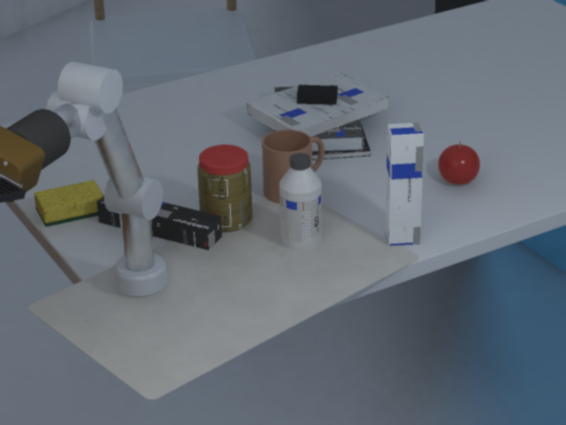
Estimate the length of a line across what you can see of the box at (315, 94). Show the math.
Physical size ≈ 6.9 cm
Opposite edges: (296, 94), (337, 95)
Size in pixels = √((337 − 296)² + (95 − 94)²) = 41 px
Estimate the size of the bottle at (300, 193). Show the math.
Physical size ≈ 14.7 cm
Opposite edges: (300, 153), (300, 250)
Size in pixels = 250 − 153 = 97 px
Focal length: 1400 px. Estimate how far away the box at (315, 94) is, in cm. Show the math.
Distance from the camera = focal length × physical size / size in pixels = 1400 × 6.9 / 41 = 235.6 cm
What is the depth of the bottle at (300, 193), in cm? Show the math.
Distance from the camera = focal length × physical size / size in pixels = 1400 × 14.7 / 97 = 212.2 cm
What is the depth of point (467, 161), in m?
2.216
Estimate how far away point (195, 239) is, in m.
2.096
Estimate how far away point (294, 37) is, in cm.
502.6
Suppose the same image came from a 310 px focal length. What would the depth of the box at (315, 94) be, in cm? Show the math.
Distance from the camera = focal length × physical size / size in pixels = 310 × 6.9 / 41 = 52.2 cm
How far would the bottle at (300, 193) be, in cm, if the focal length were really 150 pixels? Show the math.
Distance from the camera = focal length × physical size / size in pixels = 150 × 14.7 / 97 = 22.7 cm
